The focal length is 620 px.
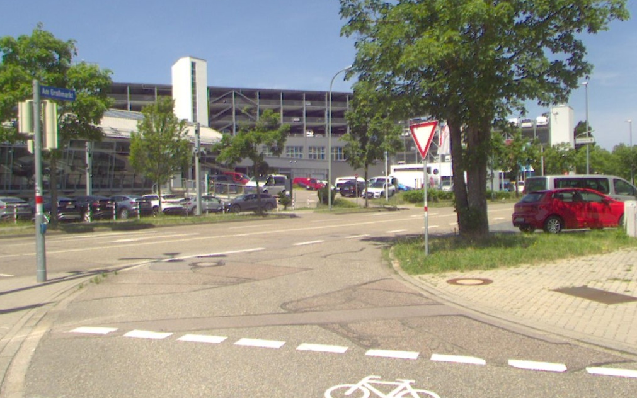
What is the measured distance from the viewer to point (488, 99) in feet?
45.0

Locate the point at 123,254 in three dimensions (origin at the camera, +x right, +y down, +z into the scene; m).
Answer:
(-5.10, 1.39, 15.99)

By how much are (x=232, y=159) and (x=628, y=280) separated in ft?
85.6

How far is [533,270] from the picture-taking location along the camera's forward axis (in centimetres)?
1164

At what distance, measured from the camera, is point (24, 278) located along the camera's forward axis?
1128cm

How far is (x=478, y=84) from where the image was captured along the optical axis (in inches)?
511

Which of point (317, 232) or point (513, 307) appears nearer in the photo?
point (513, 307)

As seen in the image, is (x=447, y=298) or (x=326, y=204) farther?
(x=326, y=204)

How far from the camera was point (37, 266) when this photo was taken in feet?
44.5

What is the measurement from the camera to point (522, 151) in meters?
66.5

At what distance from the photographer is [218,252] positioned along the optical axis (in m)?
16.3

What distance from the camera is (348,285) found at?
35.4 feet

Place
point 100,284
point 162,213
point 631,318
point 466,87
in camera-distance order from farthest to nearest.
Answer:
point 162,213, point 466,87, point 100,284, point 631,318

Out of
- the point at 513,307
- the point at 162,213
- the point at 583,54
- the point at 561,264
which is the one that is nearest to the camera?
the point at 513,307

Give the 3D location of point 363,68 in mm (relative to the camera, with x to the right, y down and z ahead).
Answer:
(1243, -3535, 17418)

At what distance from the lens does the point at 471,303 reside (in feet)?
29.6

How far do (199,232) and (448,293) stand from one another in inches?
632

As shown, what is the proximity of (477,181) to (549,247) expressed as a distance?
8.06 ft

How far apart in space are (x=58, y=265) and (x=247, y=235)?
380 inches

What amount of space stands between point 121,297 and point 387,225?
20302mm

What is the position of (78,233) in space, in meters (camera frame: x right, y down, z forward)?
(-9.25, 1.29, 23.48)

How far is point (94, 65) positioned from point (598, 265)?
20033mm

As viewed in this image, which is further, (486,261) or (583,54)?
(583,54)
